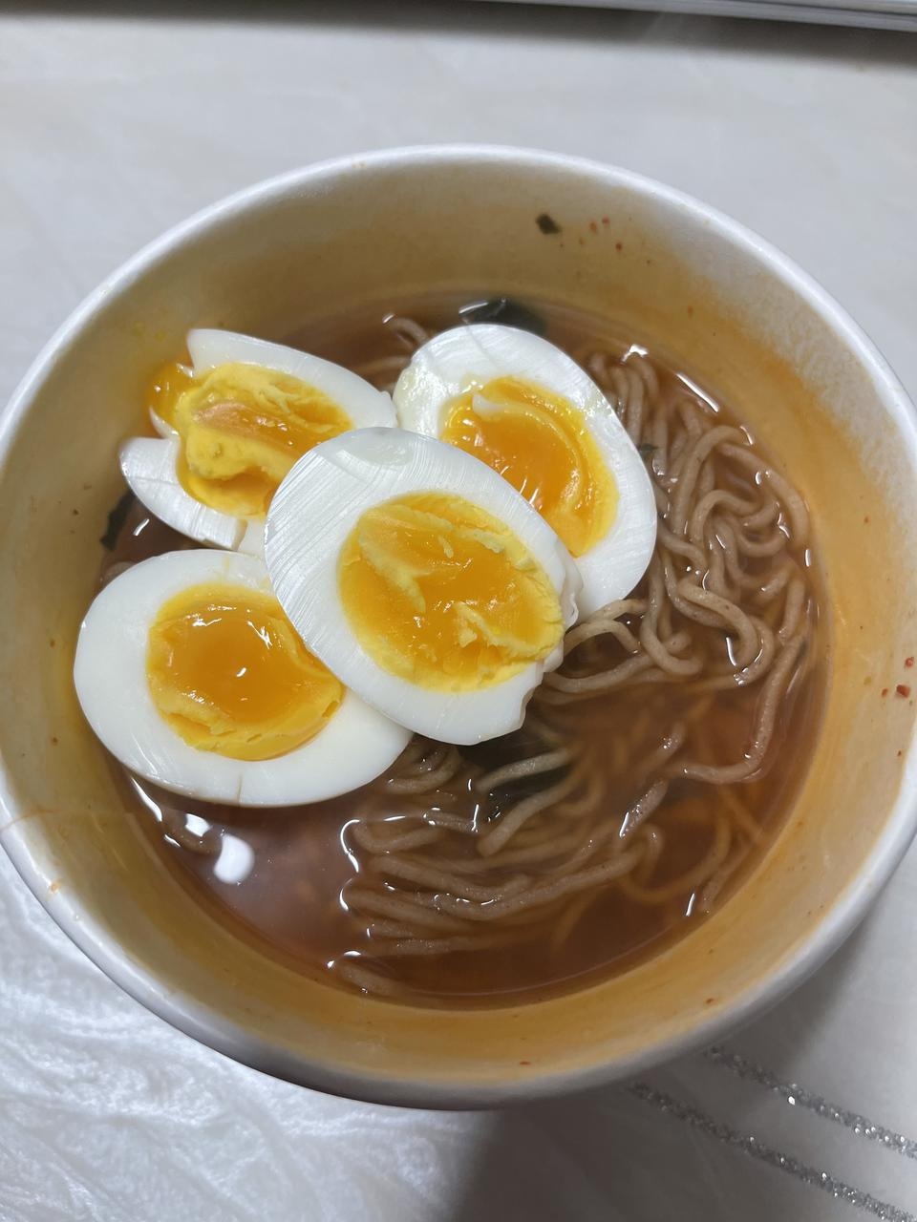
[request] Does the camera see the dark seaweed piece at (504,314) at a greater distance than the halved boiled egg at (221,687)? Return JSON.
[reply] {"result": true}
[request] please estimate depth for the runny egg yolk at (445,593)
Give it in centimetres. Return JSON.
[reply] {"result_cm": 18.2}
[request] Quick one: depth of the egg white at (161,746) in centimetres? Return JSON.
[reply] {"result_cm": 18.2}
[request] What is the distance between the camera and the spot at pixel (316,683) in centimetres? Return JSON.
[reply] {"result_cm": 18.7}
